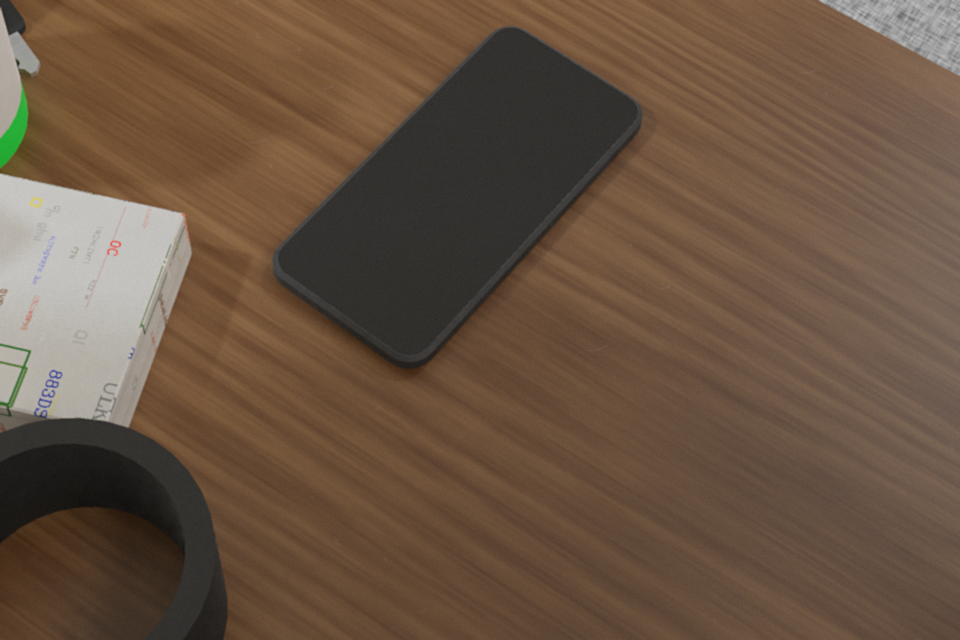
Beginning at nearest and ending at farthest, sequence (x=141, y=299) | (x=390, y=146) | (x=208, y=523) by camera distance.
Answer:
1. (x=208, y=523)
2. (x=141, y=299)
3. (x=390, y=146)

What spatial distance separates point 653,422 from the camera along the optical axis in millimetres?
655

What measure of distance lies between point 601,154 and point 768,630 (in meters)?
0.189

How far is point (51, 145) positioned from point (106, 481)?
0.153 meters

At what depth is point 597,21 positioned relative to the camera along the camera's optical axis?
0.742m

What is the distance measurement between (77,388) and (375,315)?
107 millimetres

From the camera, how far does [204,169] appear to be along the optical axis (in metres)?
0.700

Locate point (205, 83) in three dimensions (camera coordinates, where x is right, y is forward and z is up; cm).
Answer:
(-10.4, 72.0, 9.0)

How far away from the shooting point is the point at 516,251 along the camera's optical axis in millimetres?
678

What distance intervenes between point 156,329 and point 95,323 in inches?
1.04

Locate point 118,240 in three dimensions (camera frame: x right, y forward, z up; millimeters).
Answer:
(-124, 651, 27)

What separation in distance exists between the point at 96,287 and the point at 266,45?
0.454 feet

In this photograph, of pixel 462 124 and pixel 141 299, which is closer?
pixel 141 299

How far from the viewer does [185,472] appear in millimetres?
586

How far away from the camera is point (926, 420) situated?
2.163ft

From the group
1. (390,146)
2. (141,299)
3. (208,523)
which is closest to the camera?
(208,523)

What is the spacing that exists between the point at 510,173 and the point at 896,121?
15.2 cm

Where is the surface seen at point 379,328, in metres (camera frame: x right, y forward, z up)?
(-0.035, 0.660, -0.003)

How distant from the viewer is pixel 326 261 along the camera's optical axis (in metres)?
0.673

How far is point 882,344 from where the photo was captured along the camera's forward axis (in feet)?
2.211

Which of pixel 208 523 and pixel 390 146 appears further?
pixel 390 146

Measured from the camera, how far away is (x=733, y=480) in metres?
0.645
